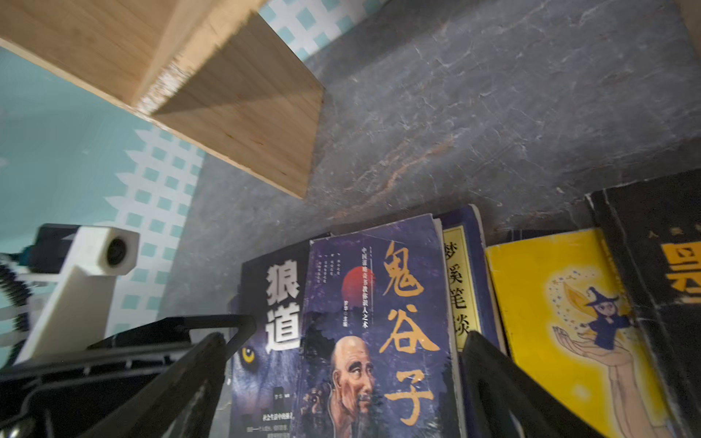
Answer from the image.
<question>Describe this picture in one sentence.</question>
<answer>A gripper with dark fingers reaches over a row of Chinese books on a grey surface, with a wooden box or shelf nearby.</answer>
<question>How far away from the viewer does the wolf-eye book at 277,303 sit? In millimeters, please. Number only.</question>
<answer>294</answer>
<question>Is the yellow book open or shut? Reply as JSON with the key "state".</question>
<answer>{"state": "shut"}</answer>
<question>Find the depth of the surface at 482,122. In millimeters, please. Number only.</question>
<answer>244</answer>
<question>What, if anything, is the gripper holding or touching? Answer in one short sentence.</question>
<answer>The gripper's fingers are around the blue book with the bald man on its cover, but it's unclear if they are touching it.</answer>
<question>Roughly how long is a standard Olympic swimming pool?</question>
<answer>50 metres</answer>
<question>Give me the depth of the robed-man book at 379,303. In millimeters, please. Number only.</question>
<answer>219</answer>
